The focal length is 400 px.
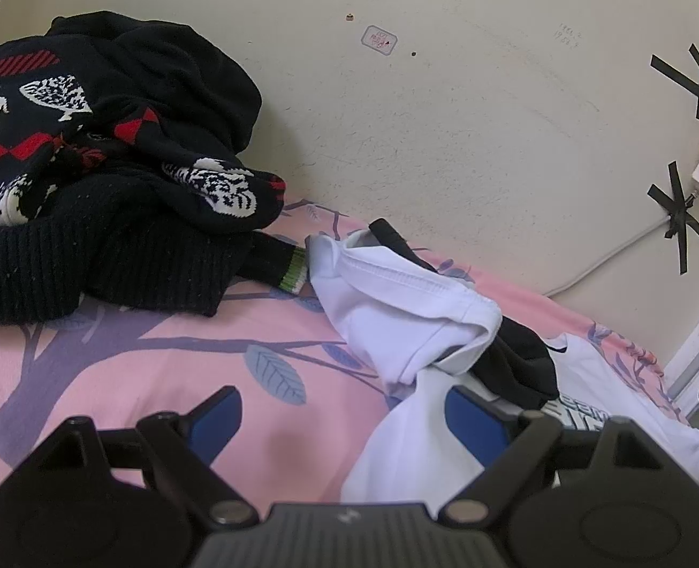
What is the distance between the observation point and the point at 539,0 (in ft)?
1.078

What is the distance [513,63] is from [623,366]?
1.497 ft

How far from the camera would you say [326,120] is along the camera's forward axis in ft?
1.334

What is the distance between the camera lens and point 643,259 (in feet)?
1.560

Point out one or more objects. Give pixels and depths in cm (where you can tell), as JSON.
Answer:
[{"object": "crumpled white garment", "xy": [402, 307]}, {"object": "cream wall", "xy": [446, 119], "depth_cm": 40.4}, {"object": "small black garment", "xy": [520, 364]}, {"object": "pink bedsheet", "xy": [134, 359], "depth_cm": 16.8}]

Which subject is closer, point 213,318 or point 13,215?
point 13,215

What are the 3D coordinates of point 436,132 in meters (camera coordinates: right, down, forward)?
(0.096, -0.168, 0.412)

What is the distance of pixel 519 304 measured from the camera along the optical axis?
481 mm

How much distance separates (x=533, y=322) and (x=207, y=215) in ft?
1.297

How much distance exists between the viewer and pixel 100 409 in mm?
137

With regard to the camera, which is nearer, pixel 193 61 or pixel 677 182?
pixel 193 61

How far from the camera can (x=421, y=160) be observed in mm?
429

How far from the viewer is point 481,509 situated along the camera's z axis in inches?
2.29

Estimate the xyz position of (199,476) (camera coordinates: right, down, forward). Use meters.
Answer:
(-0.030, 0.038, 0.068)

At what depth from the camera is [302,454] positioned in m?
0.167

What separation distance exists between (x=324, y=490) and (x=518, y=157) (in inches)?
16.29

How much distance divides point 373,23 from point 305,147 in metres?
0.159

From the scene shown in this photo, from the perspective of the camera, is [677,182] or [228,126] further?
[677,182]
